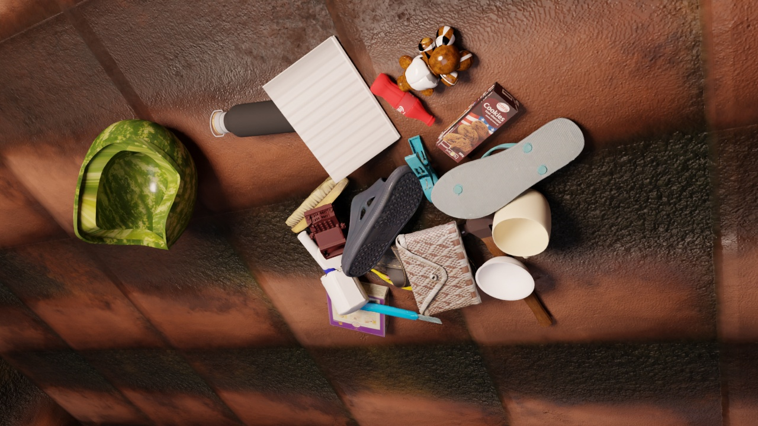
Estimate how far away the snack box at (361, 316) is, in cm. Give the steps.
Edges: (326, 298), (387, 298)
Actual size parallel to the image plane ~ 14.5 cm
Apparent size = 387 - 326 = 61 px
Focal length ~ 540 px
Depth = focal length * actual size / apparent size = 540 * 14.5 / 61 = 128.4 cm
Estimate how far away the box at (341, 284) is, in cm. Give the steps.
Edges: (325, 260), (355, 312)
Actual size parallel to the image plane ~ 13.3 cm
Apparent size = sqrt((355 - 325)**2 + (312 - 260)**2) = 60 px
Depth = focal length * actual size / apparent size = 540 * 13.3 / 60 = 119.7 cm
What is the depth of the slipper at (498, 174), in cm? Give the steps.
Edges: (437, 208), (584, 137)
Actual size parallel to the image plane ~ 27.6 cm
Apparent size = sqrt((584 - 437)**2 + (208 - 137)**2) = 163 px
Depth = focal length * actual size / apparent size = 540 * 27.6 / 163 = 91.4 cm
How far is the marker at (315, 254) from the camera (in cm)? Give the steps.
Edges: (299, 233), (332, 270)
Actual size parallel to the image plane ~ 11.5 cm
Apparent size = sqrt((332 - 299)**2 + (270 - 233)**2) = 50 px
Depth = focal length * actual size / apparent size = 540 * 11.5 / 50 = 124.2 cm
